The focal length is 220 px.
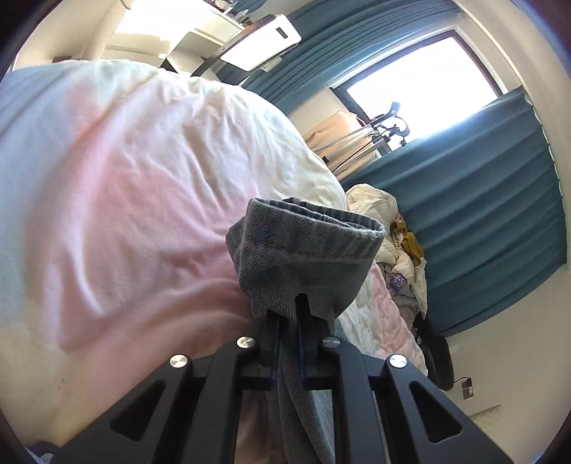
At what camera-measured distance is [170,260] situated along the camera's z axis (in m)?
0.137

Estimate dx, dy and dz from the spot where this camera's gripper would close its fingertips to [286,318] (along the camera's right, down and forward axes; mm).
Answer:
(1, 3, -25)

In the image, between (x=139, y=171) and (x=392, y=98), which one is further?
(x=392, y=98)

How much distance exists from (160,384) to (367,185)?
122.3 cm

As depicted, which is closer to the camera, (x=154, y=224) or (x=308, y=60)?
(x=154, y=224)

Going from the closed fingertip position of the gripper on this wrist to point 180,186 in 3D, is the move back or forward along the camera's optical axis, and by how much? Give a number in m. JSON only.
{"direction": "forward", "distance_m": 0.035}

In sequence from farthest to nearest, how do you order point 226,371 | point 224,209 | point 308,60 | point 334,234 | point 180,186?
point 308,60
point 224,209
point 180,186
point 334,234
point 226,371

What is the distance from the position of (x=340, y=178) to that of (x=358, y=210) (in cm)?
49.0

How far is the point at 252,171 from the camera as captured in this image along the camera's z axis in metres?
0.270

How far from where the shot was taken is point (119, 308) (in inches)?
3.80

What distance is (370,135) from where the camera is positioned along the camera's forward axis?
1094 mm

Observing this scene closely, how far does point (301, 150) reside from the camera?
42.6 cm

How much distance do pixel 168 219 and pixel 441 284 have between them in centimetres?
183.0

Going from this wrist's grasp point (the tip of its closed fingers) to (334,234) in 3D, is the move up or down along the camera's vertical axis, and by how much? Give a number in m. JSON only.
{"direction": "up", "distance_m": 0.039}

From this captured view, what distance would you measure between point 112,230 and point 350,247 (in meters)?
0.141

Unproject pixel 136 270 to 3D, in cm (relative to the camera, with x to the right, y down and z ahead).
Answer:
(-9.3, 1.7, 11.4)

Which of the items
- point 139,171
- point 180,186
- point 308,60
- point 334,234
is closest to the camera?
point 334,234

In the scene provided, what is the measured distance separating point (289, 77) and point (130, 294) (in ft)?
5.405

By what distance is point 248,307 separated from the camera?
17.2 cm

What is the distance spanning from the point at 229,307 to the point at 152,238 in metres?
0.077

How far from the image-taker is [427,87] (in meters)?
1.060

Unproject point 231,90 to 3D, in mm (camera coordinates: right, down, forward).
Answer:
(-94, -268, 304)

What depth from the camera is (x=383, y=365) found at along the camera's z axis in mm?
68

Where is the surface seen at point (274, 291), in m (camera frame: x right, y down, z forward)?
(-0.005, 0.023, 0.107)

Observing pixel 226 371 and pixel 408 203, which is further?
pixel 408 203

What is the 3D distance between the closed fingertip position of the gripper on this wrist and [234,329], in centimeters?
5.1

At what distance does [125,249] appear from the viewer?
0.110 m
